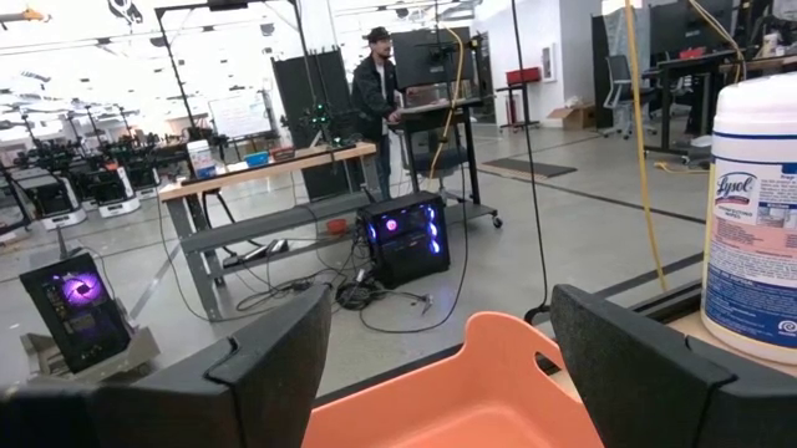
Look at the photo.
Along the gripper's forward direction, how far do the fingertips have left to the orange bin @ (x=480, y=400)? Give it in cm. Just the number.
16
What move do the gripper fingers need, in their own frame, to reach the blue label @ (x=751, y=306)? Give it in cm.
23 to the right; 9 down; 14 forward
Relative to my gripper, is the orange bin @ (x=480, y=400) on the left or the right?
right
wrist cam says up or down from the gripper's centerline for the orange bin @ (x=480, y=400)?
down
